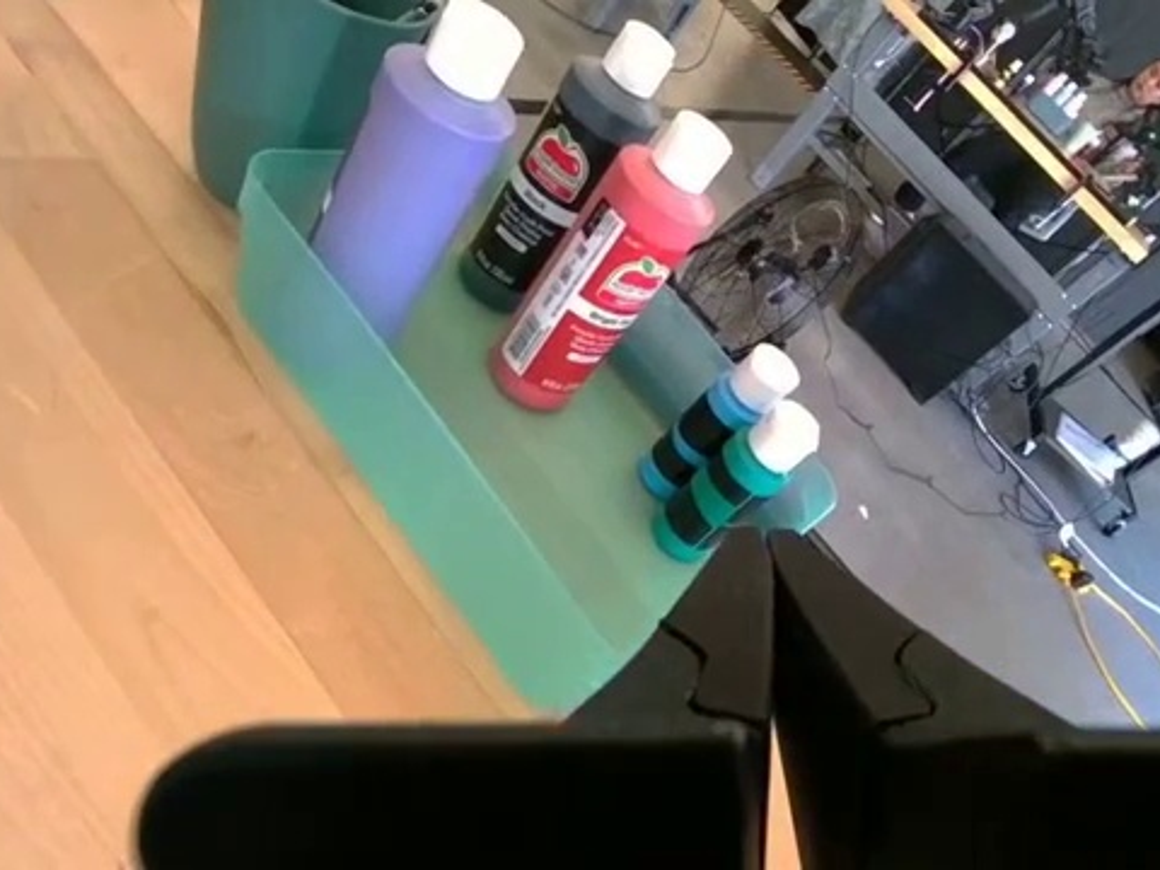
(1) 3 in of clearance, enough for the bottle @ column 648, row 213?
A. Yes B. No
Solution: A. Yes
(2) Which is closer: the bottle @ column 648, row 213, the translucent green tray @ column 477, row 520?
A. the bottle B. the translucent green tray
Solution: B. the translucent green tray
